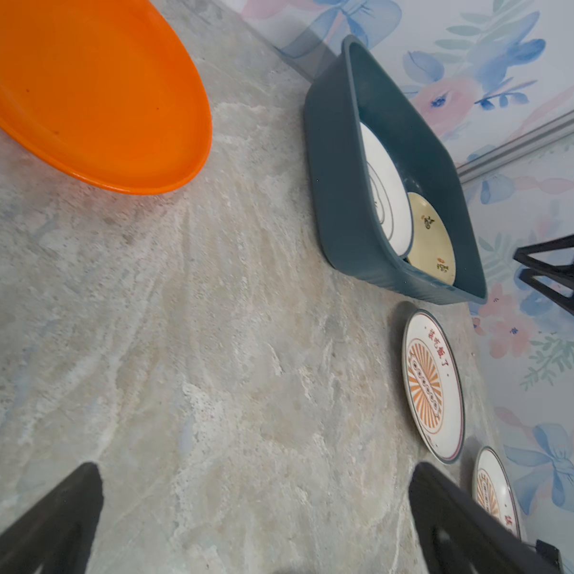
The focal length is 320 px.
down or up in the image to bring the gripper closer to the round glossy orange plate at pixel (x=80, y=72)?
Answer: up
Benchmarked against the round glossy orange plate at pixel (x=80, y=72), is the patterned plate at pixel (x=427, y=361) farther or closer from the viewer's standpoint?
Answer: farther
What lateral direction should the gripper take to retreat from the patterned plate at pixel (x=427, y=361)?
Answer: left
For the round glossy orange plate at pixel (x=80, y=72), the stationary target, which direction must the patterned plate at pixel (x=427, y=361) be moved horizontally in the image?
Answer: left
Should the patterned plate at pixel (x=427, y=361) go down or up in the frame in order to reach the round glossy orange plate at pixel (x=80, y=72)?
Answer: up
